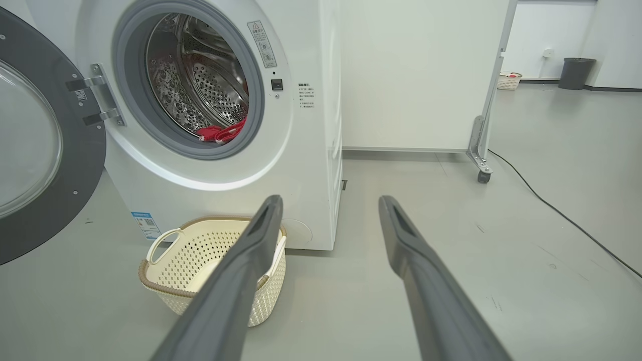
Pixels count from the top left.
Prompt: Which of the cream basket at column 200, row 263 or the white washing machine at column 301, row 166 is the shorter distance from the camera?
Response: The white washing machine

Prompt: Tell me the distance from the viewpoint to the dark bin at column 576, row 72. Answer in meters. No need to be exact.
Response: Approx. 2.14m

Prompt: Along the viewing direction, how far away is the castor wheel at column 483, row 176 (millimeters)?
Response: Approx. 947mm

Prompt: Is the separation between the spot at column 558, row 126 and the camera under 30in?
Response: No

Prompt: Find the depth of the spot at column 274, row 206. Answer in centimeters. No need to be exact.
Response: Approx. 9cm

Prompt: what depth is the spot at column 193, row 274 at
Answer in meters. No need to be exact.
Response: Approx. 0.62m

